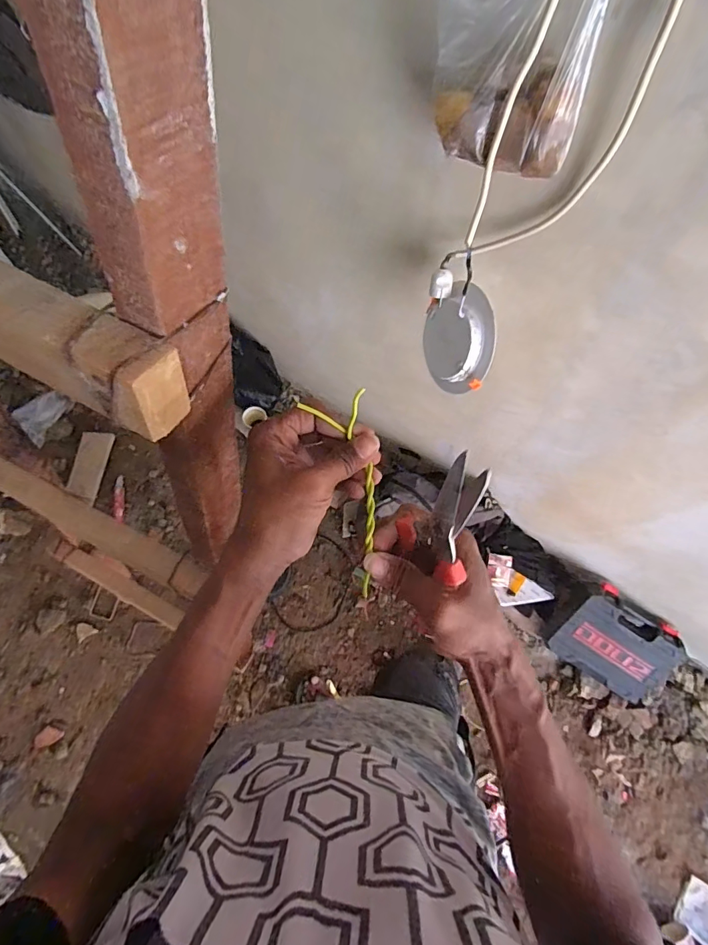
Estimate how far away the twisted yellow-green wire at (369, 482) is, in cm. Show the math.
Edge pixels: (329, 415), (365, 601)
Physical size ≈ 13.3 cm
Size in the image = √((365 - 329)² + (601 - 415)²) = 189 px
Focal length ≈ 460 px
Distance = focal length × physical size / size in the image = 460 × 13.3 / 189 = 32.4 cm
